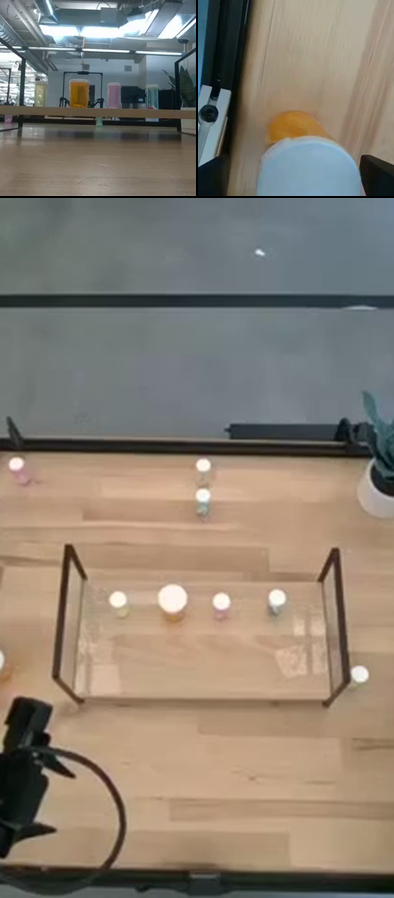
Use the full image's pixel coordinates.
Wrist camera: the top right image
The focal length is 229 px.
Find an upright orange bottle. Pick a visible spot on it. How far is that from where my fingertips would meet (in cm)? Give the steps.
Where the fingertips would meet: pixel (300, 163), depth ≈ 10.9 cm
Upright orange bottle: pixel (307, 177), depth ≈ 9.3 cm
Forward = object depth - fingertip depth = 9.3 - 10.9 = -1.6 cm
Right of the fingertips ≈ 0.2 cm
Down from the fingertips ≈ 0.3 cm
Distance = √(forward² + right² + down²) = √((-1.6)² + 0.2² + 0.3²) = 1.6 cm
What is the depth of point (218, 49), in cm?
13.7
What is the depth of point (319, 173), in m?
0.093
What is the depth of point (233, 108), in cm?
15.1
